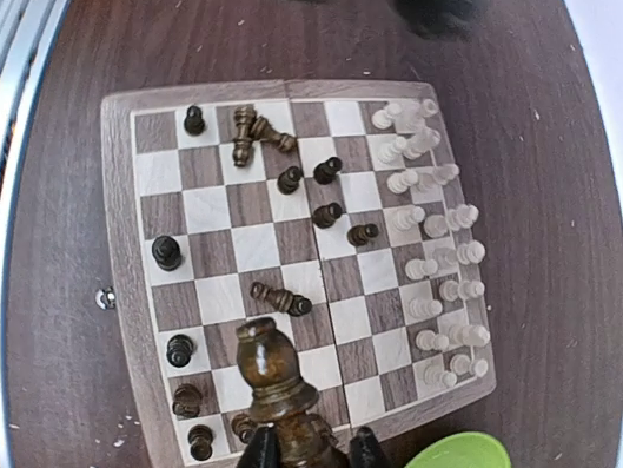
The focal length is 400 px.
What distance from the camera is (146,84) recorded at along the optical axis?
0.291 metres

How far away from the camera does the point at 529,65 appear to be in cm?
44.3

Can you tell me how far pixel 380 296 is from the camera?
0.292m

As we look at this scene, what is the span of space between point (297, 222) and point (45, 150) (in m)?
0.205

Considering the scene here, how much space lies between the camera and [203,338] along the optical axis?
0.250 metres

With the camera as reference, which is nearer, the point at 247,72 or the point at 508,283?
the point at 247,72

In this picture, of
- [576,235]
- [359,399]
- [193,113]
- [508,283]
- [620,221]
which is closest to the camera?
[193,113]

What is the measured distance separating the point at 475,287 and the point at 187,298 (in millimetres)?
201

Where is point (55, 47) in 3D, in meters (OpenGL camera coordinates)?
(-0.220, 0.160, -0.270)

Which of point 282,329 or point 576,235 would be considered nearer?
point 282,329

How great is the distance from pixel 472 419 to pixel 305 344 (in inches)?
7.61

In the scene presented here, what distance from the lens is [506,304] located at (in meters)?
0.361

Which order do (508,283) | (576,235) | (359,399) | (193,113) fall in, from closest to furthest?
(193,113)
(359,399)
(508,283)
(576,235)

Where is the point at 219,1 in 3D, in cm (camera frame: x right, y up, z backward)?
(-8.5, 21.5, -32.3)

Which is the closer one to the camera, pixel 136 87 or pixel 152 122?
pixel 152 122

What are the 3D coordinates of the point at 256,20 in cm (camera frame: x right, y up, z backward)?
(-5.1, 19.6, -33.0)

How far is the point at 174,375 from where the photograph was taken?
241 millimetres

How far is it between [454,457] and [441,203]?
0.230 metres

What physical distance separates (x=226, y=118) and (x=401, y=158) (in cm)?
14.3

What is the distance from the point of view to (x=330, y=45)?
34.8 cm

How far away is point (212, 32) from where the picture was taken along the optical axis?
315 mm

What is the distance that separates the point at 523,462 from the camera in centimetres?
34.0

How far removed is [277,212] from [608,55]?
60.9 centimetres
